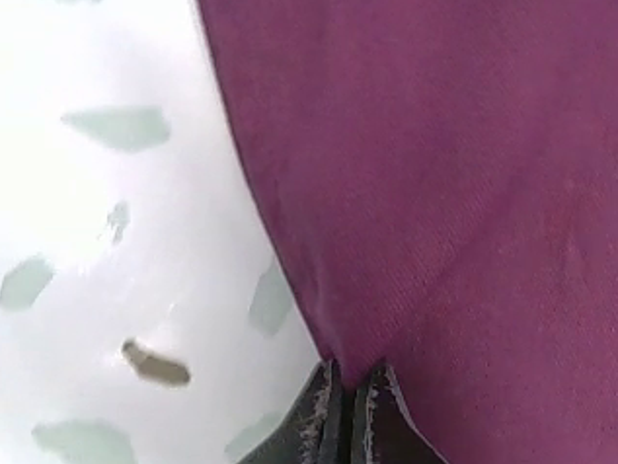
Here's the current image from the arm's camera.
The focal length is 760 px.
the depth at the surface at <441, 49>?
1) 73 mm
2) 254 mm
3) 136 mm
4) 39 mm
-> 3) 136 mm
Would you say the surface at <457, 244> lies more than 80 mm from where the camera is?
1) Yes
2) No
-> 1) Yes
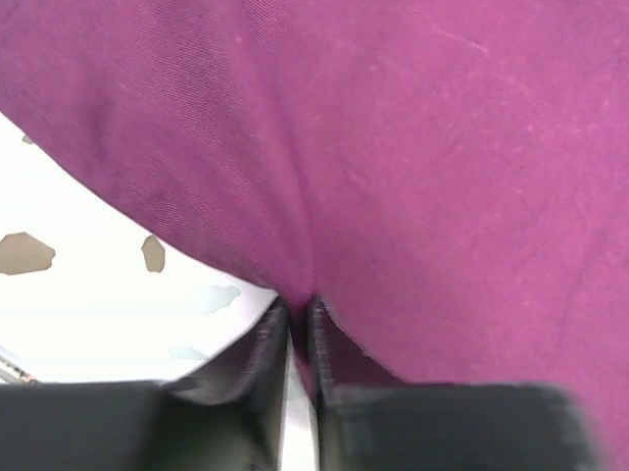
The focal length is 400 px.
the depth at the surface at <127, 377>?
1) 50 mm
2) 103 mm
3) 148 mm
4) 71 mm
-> 3) 148 mm
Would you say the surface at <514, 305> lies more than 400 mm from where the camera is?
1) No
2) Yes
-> 1) No
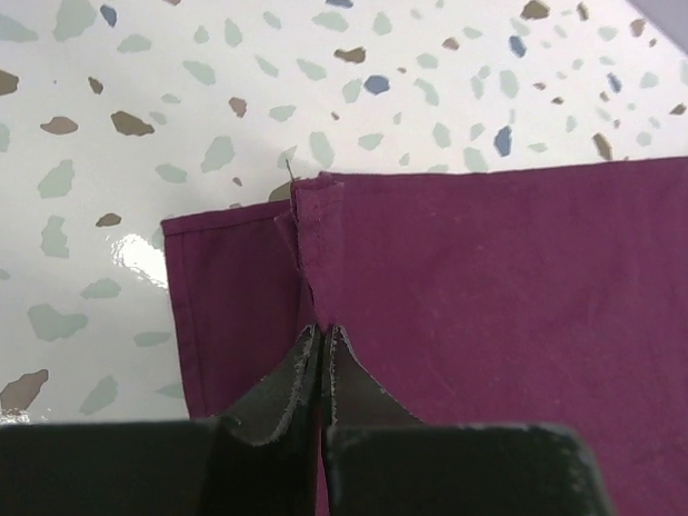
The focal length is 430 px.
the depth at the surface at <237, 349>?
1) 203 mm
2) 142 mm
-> 1) 203 mm
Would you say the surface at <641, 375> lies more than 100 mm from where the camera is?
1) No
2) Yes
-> 2) Yes
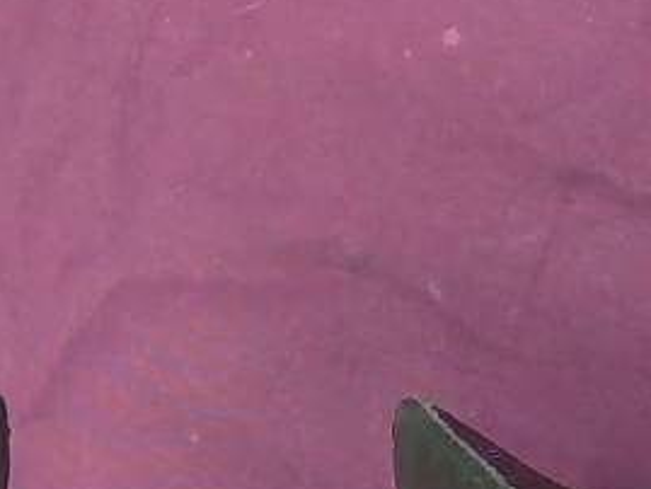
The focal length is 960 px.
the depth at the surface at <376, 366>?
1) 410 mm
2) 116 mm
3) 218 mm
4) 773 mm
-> 3) 218 mm
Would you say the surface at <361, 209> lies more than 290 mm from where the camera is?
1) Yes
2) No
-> 2) No
